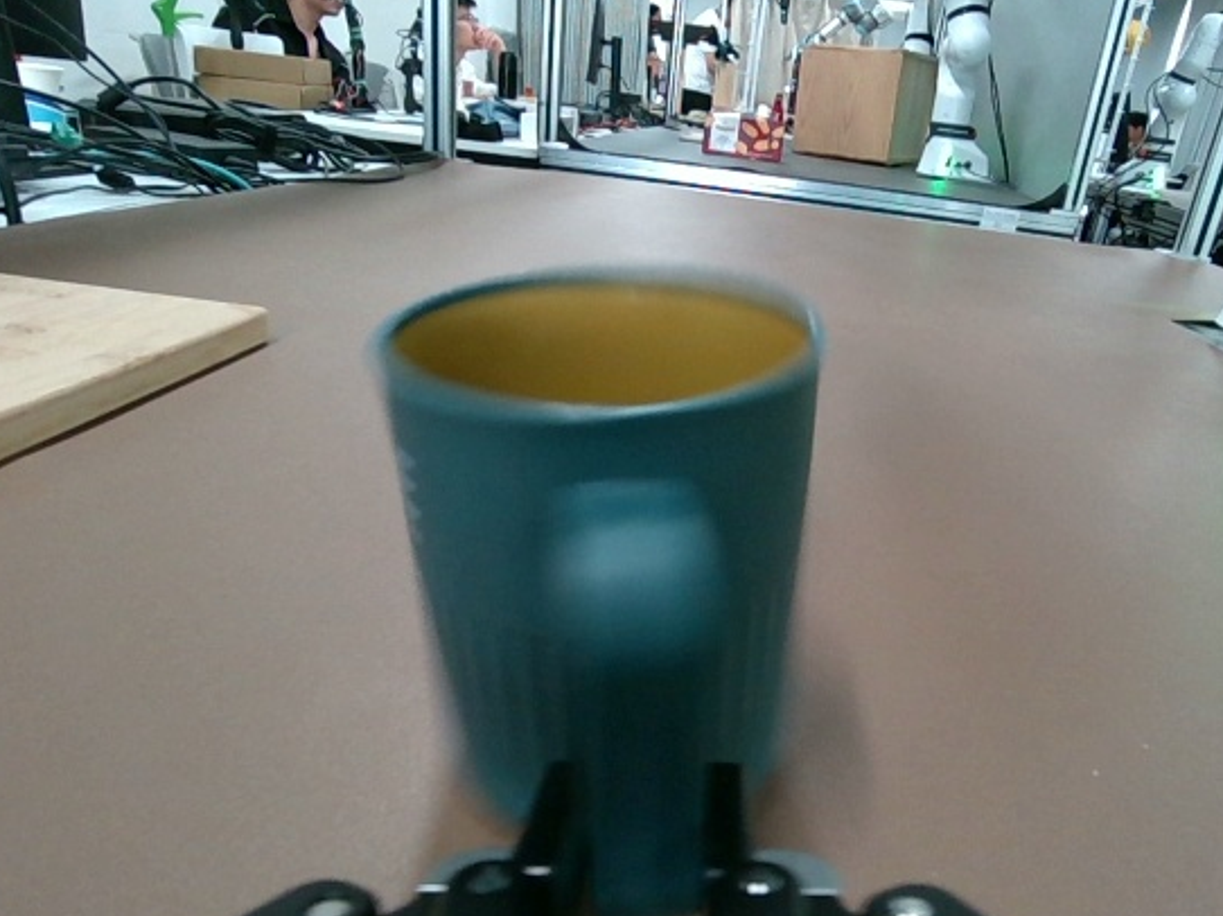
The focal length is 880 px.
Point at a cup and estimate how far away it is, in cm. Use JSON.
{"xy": [605, 427], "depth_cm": 12.7}
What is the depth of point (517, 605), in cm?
13.9
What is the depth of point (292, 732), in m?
0.19
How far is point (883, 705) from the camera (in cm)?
22.4
